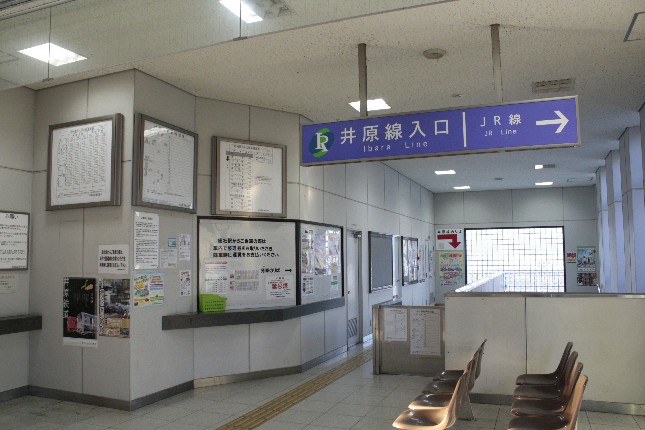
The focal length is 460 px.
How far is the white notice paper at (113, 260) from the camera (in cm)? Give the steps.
Endpoints: (98, 258), (128, 258)
Physical size ≈ 28.8 cm
Apparent size = 128 - 98 = 30 px
Distance from the camera = focal length · physical size / apparent size = 460 · 28.8 / 30 = 441.6 cm
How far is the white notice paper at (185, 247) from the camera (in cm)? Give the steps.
Endpoints: (184, 234), (184, 260)
Physical size ≈ 28.4 cm
Apparent size = 260 - 234 = 26 px
Distance from the camera = focal length · physical size / apparent size = 460 · 28.4 / 26 = 502.5 cm
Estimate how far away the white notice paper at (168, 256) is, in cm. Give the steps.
Endpoints: (168, 248), (168, 267)
Physical size ≈ 19.9 cm
Apparent size = 267 - 248 = 19 px
Distance from the camera = focal length · physical size / apparent size = 460 · 19.9 / 19 = 481.8 cm
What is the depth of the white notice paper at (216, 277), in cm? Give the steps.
Endpoints: (215, 260), (215, 293)
Physical size ≈ 38.4 cm
Apparent size = 293 - 260 = 33 px
Distance from the camera = focal length · physical size / apparent size = 460 · 38.4 / 33 = 535.3 cm
